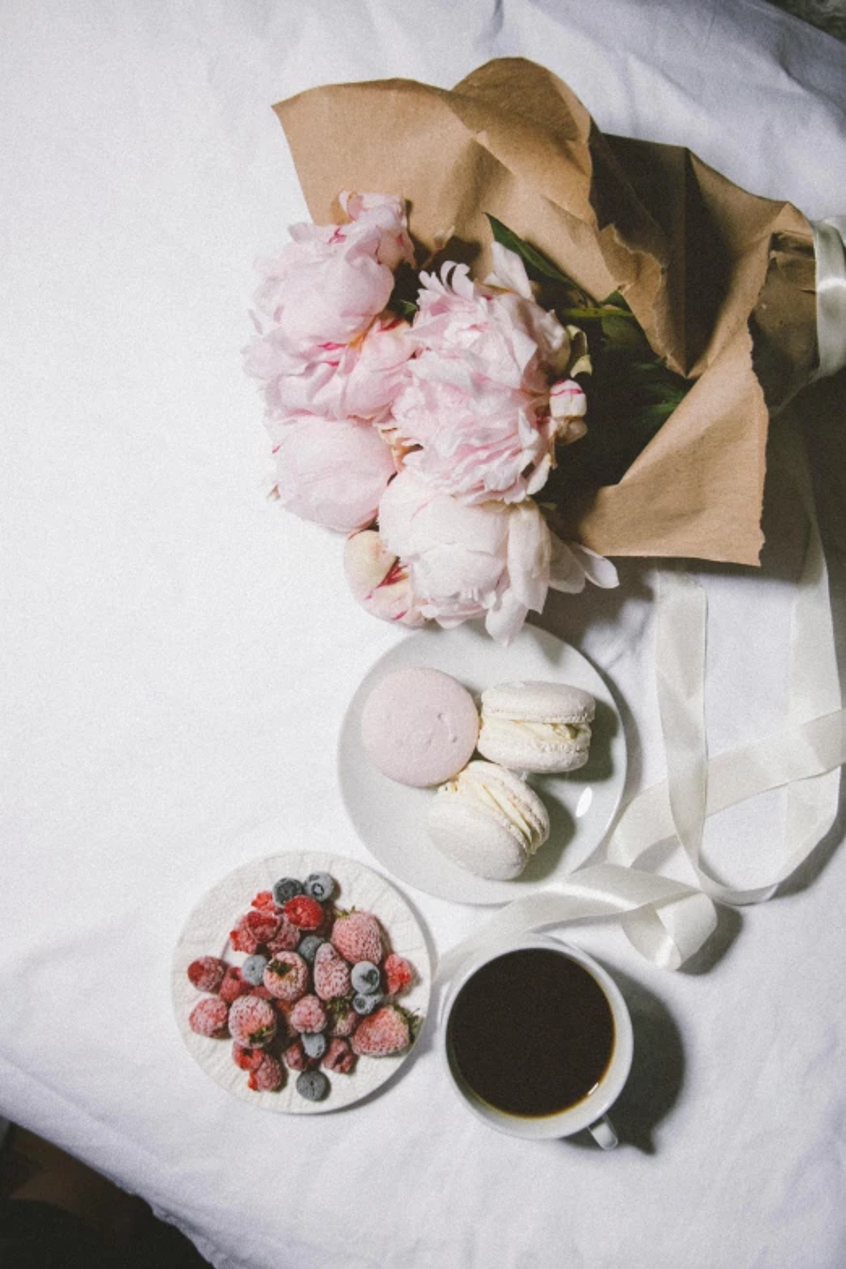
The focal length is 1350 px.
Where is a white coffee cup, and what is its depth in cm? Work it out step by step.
Location: (593, 1098)
Opposite edges: (496, 945), (605, 1149)
Size in pixels = sqrt((605 - 496)^2 + (1149 - 945)^2) = 231 px
True size: about 10.5 cm
Depth = focal length * true size / size in pixels = 1350 * 10.5 / 231 = 61.4 cm
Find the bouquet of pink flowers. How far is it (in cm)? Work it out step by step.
Location: (422, 417)
Opposite edges: (341, 196), (519, 628)
Size in pixels = sqrt((519 - 341)^2 + (628 - 196)^2) = 467 px
True size: about 17.9 cm
Depth = focal length * true size / size in pixels = 1350 * 17.9 / 467 = 51.7 cm
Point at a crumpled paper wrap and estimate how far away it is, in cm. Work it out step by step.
Location: (605, 243)
Opposite edges: (362, 83), (765, 433)
Size in pixels = sqrt((765 - 362)^2 + (433 - 83)^2) = 534 px
True size: about 21.5 cm
Depth = focal length * true size / size in pixels = 1350 * 21.5 / 534 = 54.4 cm
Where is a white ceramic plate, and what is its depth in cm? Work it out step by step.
Location: (559, 793)
Opposite edges: (362, 838), (608, 692)
Size in pixels = sqrt((608 - 362)^2 + (838 - 692)^2) = 286 px
True size: about 13.9 cm
Depth = focal length * true size / size in pixels = 1350 * 13.9 / 286 = 65.6 cm
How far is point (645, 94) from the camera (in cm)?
66.8
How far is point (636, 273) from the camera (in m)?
0.508
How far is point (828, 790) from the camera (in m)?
0.661
